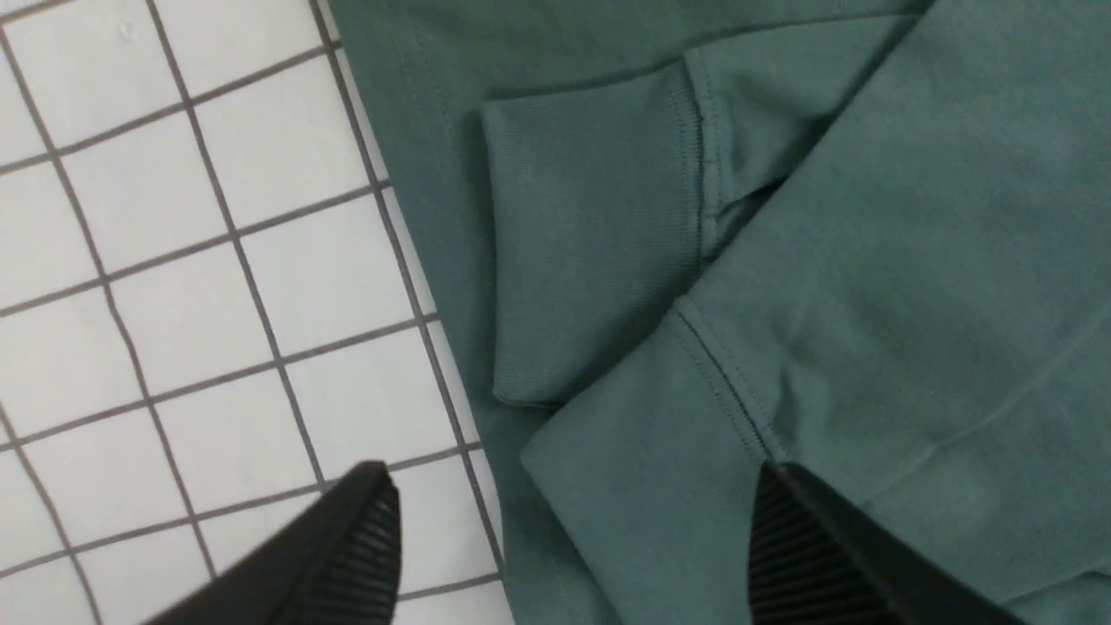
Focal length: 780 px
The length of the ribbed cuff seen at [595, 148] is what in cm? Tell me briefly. 7.7 cm end to end.
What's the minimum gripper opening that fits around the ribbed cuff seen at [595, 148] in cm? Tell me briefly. Approximately 5.5 cm.
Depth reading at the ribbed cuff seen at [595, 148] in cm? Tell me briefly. Looks like 20.9 cm.
